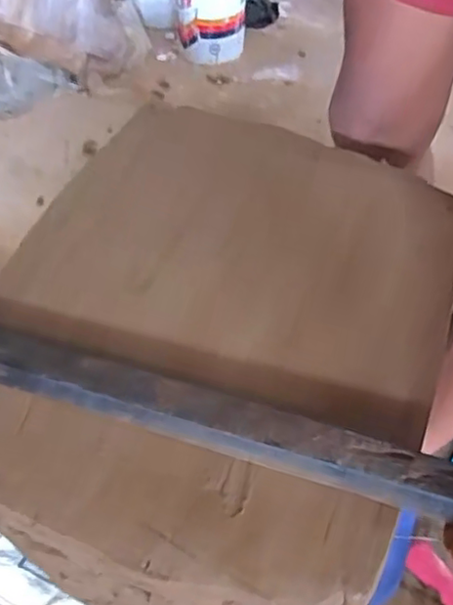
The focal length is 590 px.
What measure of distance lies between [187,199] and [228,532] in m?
0.285

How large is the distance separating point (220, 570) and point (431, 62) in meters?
0.489

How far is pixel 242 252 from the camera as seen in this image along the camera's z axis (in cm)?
47.9

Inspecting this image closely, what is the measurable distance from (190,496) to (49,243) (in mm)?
245

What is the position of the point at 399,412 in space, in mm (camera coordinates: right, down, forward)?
(118, 78, 398)

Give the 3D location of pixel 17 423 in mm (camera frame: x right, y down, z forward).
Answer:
(-142, 85, 391)

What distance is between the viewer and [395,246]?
1.614 ft

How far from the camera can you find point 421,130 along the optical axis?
0.642 m

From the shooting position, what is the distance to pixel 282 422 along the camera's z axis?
36.0cm

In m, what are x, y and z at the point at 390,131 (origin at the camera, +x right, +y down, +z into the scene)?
(0.162, -0.162, 0.625)

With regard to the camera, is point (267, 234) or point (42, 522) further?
point (267, 234)

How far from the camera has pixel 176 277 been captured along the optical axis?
1.521 ft

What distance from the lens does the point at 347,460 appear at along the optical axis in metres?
0.344

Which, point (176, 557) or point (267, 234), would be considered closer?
point (176, 557)

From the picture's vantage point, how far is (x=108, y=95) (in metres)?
1.555

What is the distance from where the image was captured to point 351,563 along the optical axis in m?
0.329

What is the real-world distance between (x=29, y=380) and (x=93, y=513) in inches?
3.82

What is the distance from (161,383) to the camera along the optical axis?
37.9 centimetres

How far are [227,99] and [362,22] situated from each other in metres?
1.038

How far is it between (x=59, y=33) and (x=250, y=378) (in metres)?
1.306
